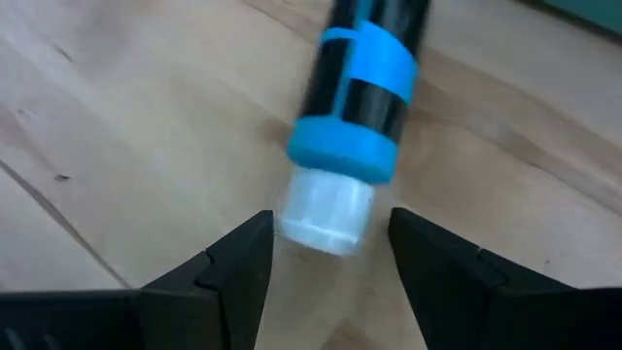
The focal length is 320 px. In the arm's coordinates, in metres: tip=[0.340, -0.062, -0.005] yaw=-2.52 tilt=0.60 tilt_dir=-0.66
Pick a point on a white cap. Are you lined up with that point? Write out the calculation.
White cap: pixel (328, 198)
Going straight down, the gripper lands at: (340, 226)
Offset right in the image: about -0.001 m
Offset up in the image: about 0.007 m
Image right, in the arm's axes = (cos(yaw), sin(yaw)) = (cos(-2.52), sin(-2.52)) = (-0.813, -0.582)
Image up, in the arm's axes = (-sin(yaw), cos(yaw)) = (0.582, -0.813)
Move = offset right * image right + offset up * image up = -0.001 * (-0.813, -0.582) + 0.007 * (0.582, -0.813) = (0.005, -0.005) m
Target = tip + move = (0.340, -0.062) + (0.005, -0.005) = (0.345, -0.067) m
Distance to move = sqrt(0.005^2 + (-0.005)^2) = 0.007 m
Lined up (within 0.02 m)? 0.007 < 0.02, so yes
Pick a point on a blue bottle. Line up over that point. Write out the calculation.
Blue bottle: pixel (342, 147)
Going straight down, the gripper lands at: (340, 226)
Offset right in the image: about 0.003 m
Offset up in the image: about 0.020 m
Image right, in the arm's axes = (cos(yaw), sin(yaw)) = (cos(-2.52), sin(-2.52)) = (-0.813, -0.582)
Image up, in the arm's axes = (-sin(yaw), cos(yaw)) = (0.582, -0.813)
Move = offset right * image right + offset up * image up = 0.003 * (-0.813, -0.582) + 0.020 * (0.582, -0.813) = (0.009, -0.018) m
Target = tip + move = (0.340, -0.062) + (0.009, -0.018) = (0.349, -0.080) m
Distance to move = sqrt(0.009^2 + (-0.018)^2) = 0.02012 m
Lined up to begin with (within 0.02 m)? 0.02012 >= 0.02, so no
